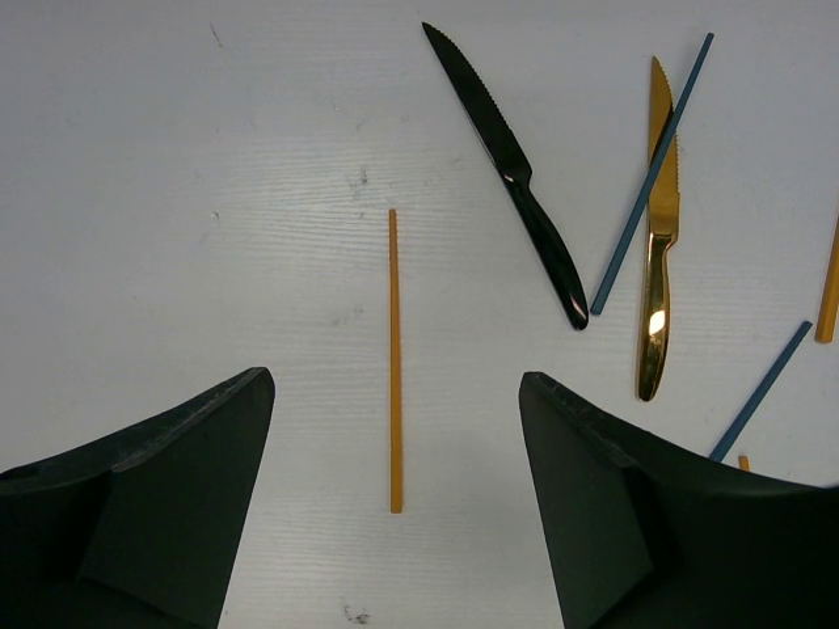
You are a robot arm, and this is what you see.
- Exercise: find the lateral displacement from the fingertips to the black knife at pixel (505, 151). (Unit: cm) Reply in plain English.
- 6.1 cm right, approximately.
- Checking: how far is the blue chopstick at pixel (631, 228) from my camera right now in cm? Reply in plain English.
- Somewhere near 31.8 cm.
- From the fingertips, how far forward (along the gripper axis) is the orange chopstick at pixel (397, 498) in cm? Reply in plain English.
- About 3.5 cm along the axis.
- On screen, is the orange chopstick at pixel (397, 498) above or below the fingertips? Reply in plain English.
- The orange chopstick at pixel (397, 498) appears below the fingertips in the picture.
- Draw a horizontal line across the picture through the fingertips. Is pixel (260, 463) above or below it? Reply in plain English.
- Pixel (260, 463) appears below the fingertips in the picture.
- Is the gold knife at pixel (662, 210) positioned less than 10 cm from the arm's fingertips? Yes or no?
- no
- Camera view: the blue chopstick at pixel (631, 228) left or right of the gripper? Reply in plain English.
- For the blue chopstick at pixel (631, 228), it's right.
